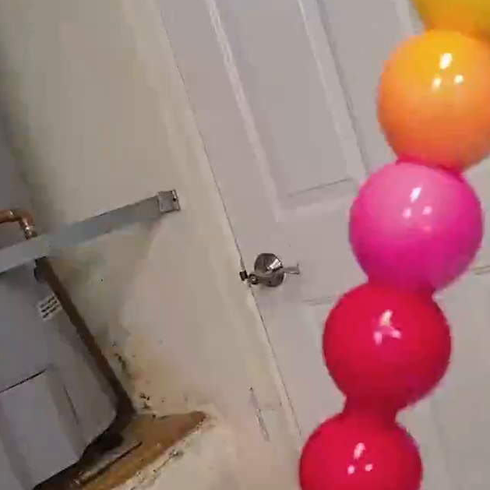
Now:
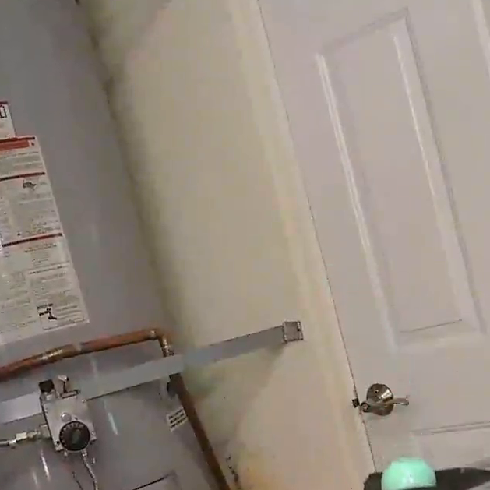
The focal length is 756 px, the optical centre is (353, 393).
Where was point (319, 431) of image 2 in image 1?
[208, 307]
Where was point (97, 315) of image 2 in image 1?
out of view
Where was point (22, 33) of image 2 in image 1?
out of view
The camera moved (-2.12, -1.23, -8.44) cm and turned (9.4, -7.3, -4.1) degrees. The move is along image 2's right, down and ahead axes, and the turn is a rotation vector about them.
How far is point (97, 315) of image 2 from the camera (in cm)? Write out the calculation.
Same point in image 1: out of view, so can't triangulate
Depth by eye: about 149.2 cm
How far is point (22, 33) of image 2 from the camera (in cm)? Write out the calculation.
Same point in image 1: out of view, so can't triangulate
Depth by eye: about 143.5 cm
